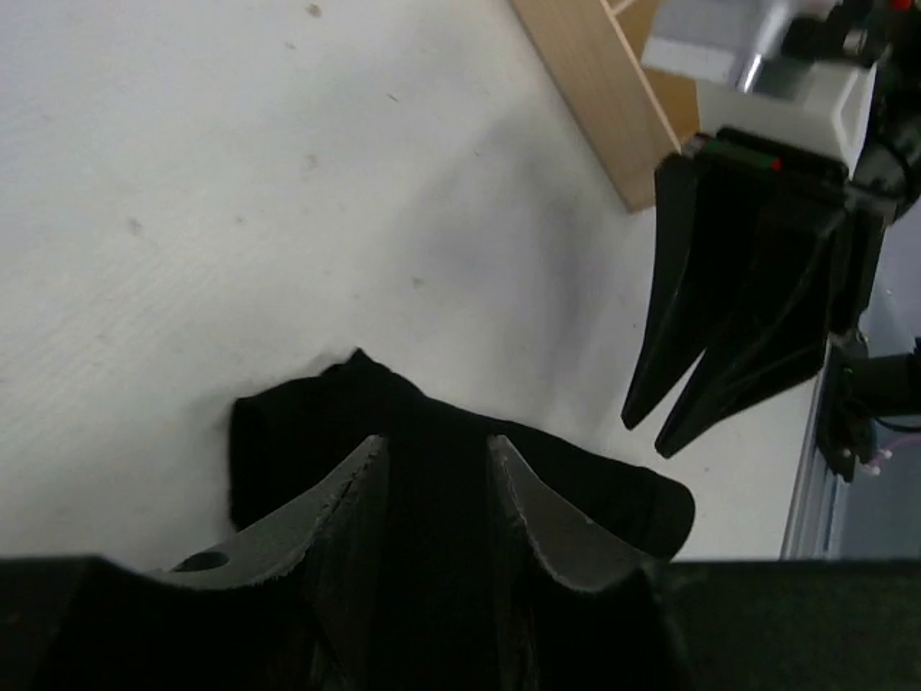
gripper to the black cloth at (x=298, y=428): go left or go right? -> Easy: left.
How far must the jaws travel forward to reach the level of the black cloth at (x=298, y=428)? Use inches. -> About 1.4 inches.
